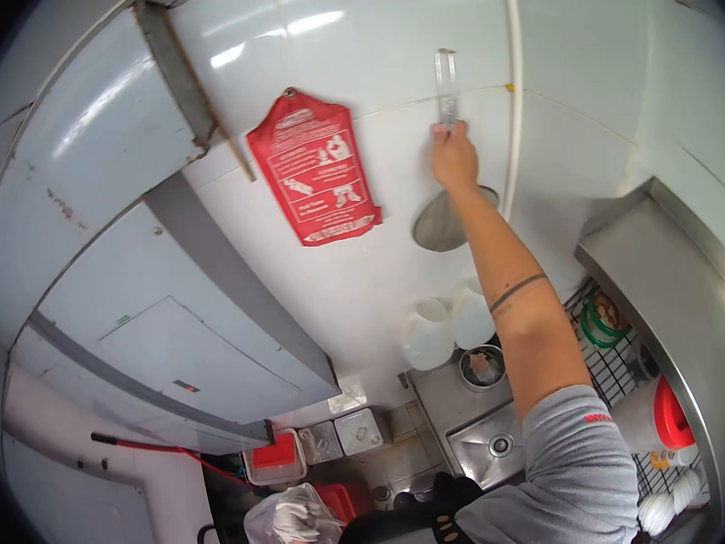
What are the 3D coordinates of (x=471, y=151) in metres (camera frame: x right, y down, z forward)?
(0.177, -0.200, 0.407)

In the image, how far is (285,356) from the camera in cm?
57.4

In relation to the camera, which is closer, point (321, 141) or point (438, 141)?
point (321, 141)

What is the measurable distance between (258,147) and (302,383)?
566 millimetres

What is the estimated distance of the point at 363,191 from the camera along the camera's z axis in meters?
0.457

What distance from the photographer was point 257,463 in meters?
1.297

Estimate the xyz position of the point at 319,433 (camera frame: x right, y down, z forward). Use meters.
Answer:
(-0.268, 0.949, 1.436)

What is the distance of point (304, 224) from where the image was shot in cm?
47.9

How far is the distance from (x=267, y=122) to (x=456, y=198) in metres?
0.300

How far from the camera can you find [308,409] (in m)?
1.476

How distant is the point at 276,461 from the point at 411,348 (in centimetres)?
116.8

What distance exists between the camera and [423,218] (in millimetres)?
563

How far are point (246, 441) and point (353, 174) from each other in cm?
120.4

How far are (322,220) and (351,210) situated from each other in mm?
53

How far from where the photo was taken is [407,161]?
47.5 cm

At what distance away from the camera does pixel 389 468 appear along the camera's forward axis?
151.2 centimetres

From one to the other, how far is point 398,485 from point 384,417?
509 mm

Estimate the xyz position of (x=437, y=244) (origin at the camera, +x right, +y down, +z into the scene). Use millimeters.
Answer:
(168, -62, 613)

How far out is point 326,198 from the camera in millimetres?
447
